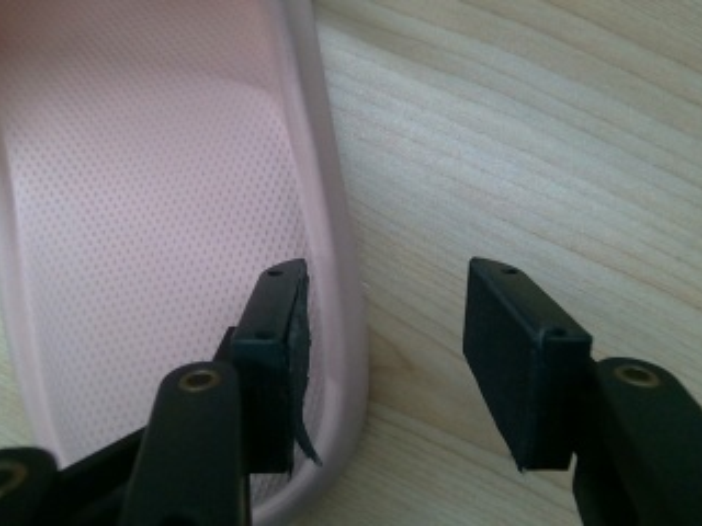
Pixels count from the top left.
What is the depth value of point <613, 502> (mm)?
63
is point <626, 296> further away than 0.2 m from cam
no
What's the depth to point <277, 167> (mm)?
117
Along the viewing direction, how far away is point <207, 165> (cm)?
11.8
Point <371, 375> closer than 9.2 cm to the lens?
no
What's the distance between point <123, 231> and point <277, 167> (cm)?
4.0
